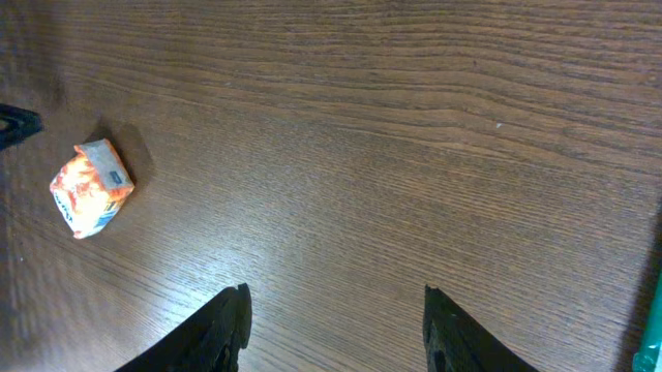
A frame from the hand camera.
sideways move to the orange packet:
0.178 m to the left.
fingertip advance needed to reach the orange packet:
0.152 m.
